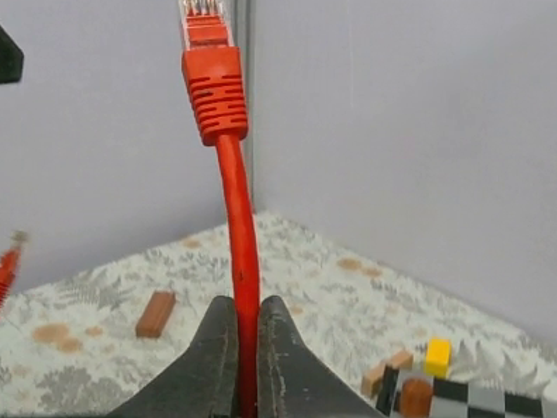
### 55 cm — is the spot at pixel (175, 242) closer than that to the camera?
No

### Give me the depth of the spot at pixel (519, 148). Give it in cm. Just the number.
74

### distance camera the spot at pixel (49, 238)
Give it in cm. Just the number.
90

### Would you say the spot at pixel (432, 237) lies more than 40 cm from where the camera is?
Yes

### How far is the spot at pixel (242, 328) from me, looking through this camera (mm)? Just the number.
122

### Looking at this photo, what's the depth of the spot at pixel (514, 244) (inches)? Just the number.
31

